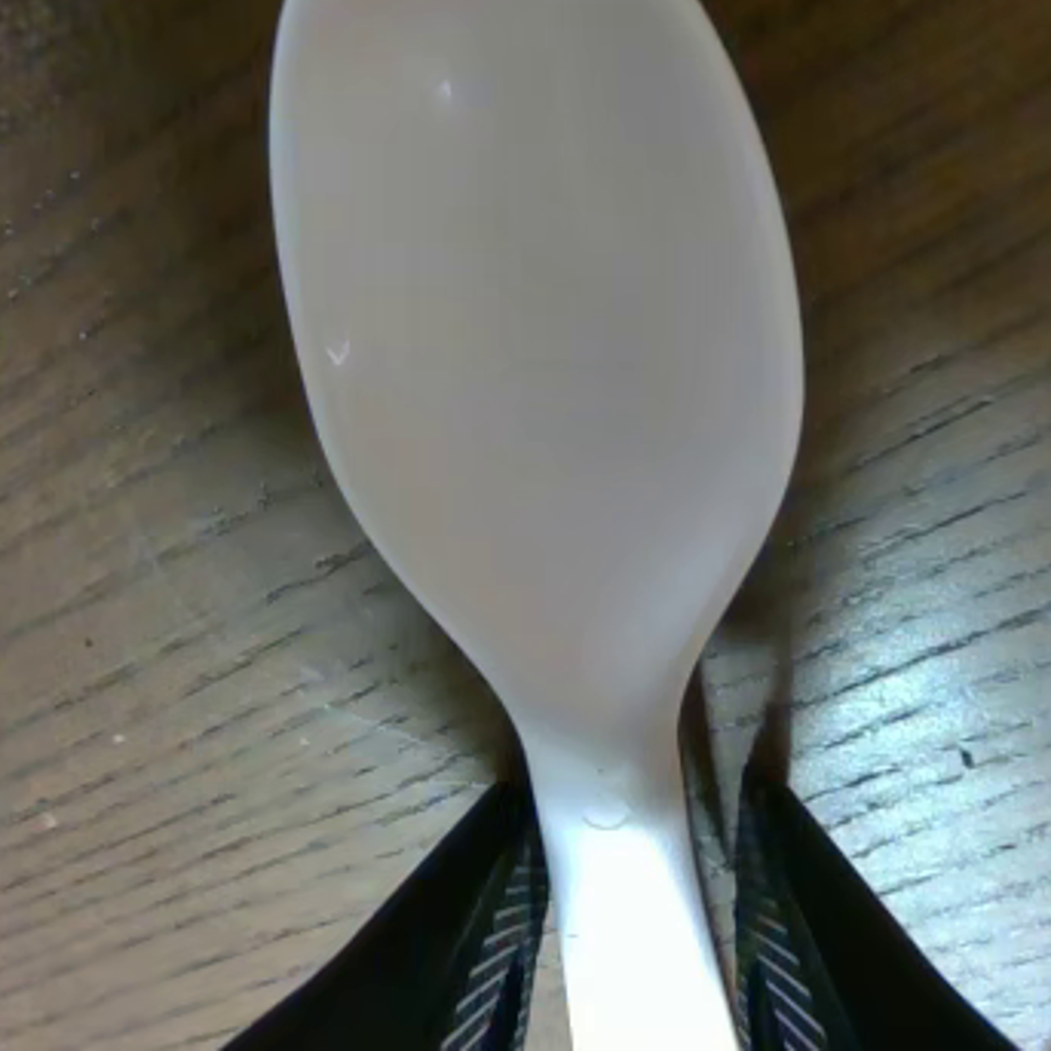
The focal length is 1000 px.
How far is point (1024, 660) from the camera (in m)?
0.085
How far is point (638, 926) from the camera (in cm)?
9.3
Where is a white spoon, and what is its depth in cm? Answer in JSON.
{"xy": [531, 228], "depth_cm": 6.4}
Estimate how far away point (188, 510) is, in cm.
8.1
